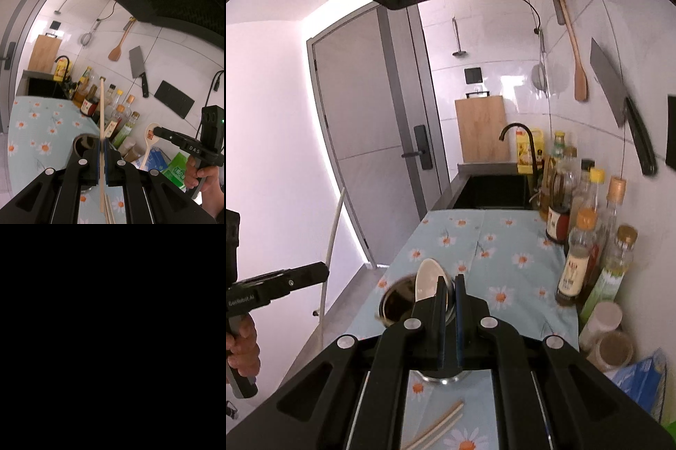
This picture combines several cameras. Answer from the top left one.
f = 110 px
Estimate the camera's range to the cleaver at (138, 69). Use m. Leave out the unit.
=> 0.500
does the white spoon at (149, 137) exceed 0.08 m in distance from the camera
=> yes
What's the distance from my viewpoint to the black metal utensil cup at (83, 140)? Use m. Leave out the unit.
=> 0.234
Distance of pixel (91, 41) from camera < 2 m?
=> yes
Not the pixel distance, the real one: how far is the cleaver at (138, 69) from the black metal utensil cup at (83, 140)? Use m. Leave out the unit.
=> 0.437
Please give distance of the white spoon at (149, 137) from pixel (91, 41). Use m. Leave out the unit.
=> 1.001
Work out how far pixel (180, 144) is from the camera's viewpoint. Use m. Leave out the unit.
=> 0.150
Give the depth of pixel (29, 178) relative to the camera. Use m. Leave out the unit.
=> 0.188
